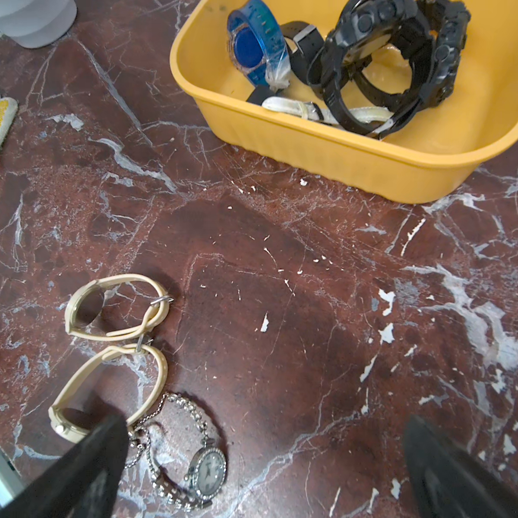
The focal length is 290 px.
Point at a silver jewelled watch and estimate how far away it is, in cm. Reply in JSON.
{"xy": [204, 479], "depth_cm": 18.1}
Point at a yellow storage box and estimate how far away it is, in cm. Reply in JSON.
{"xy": [415, 166], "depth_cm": 17.0}
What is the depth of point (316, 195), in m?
0.239
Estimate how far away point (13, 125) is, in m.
0.336
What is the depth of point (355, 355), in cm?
19.6
